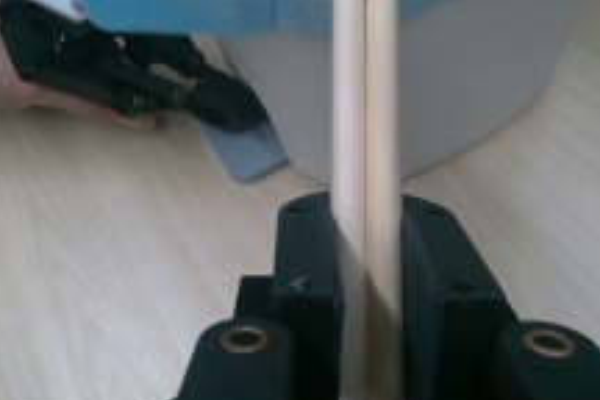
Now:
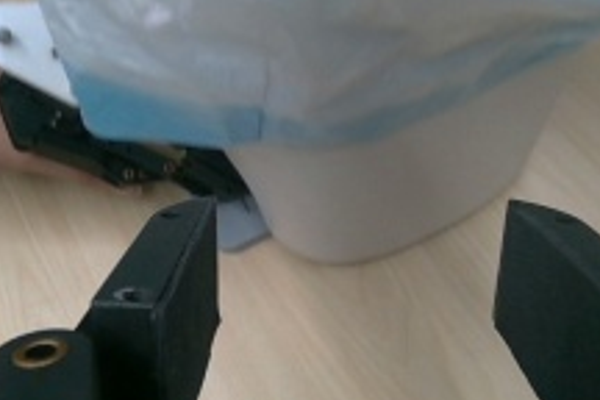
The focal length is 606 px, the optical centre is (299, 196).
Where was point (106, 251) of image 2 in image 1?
[120, 188]
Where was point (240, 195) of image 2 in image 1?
[254, 123]
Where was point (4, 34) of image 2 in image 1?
out of view
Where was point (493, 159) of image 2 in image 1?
[518, 66]
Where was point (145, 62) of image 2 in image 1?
out of view
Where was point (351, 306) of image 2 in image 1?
hidden
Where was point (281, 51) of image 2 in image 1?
out of view
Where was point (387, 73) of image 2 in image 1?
out of view
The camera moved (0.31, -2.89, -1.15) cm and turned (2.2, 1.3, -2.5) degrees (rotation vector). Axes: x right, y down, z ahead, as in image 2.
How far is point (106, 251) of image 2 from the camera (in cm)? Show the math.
Same point in image 1: (120, 188)
Lens distortion: small
With the camera's turn undone = (120, 188) rotated by (-2.2, -1.3, 2.5) degrees = (105, 203)
Shift in y = 203 - 251 = -48 px
Pixels from centre = 203 - 196 = 7 px
Depth = (focal length × move down - pixels from centre × move ahead) / shift = (606 × (-2.89) - 7 × (-1.15)) / (-48) = (-1751.34 - (-8.05)) / (-48) = -1743.29 / (-48) = 36.3 cm
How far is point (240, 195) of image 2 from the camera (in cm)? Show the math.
Same point in image 1: (254, 123)
Lens distortion: small
With the camera's turn undone = (254, 123) rotated by (-2.2, -1.3, 2.5) degrees = (243, 144)
Shift in y = 144 - 195 = -51 px
Pixels from centre = 144 - 196 = -52 px
Depth = (focal length × move down - pixels from centre × move ahead) / shift = (606 × (-2.89) - (-52) × (-1.15)) / (-51) = (-1751.34 - 59.8) / (-51) = -1811.14 / (-51) = 35.5 cm
